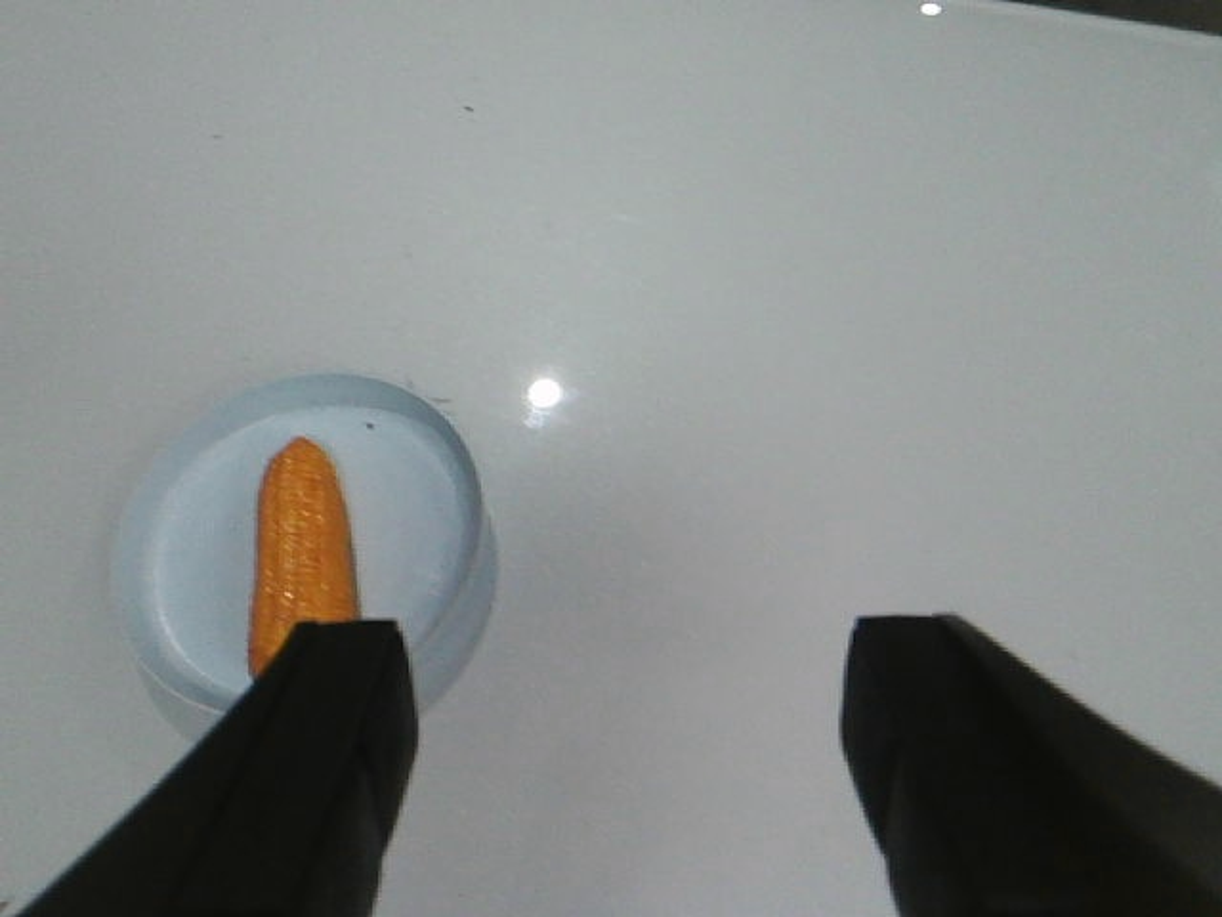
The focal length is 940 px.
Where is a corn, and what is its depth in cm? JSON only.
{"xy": [302, 551], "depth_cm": 44.5}
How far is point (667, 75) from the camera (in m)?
0.625
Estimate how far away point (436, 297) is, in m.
0.552
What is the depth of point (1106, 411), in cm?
50.9
